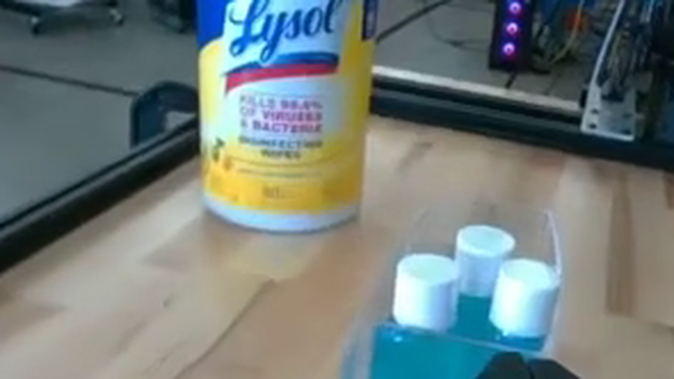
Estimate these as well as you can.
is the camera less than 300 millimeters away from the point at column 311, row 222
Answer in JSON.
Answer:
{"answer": false}
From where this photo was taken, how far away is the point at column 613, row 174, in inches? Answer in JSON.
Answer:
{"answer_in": 24.4}
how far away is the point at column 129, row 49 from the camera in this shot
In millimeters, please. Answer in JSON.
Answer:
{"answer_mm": 4094}
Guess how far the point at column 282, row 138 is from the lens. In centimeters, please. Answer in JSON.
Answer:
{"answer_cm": 45.5}
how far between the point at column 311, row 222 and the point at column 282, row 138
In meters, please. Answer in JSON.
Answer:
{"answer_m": 0.060}
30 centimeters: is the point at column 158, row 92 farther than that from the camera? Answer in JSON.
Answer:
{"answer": true}
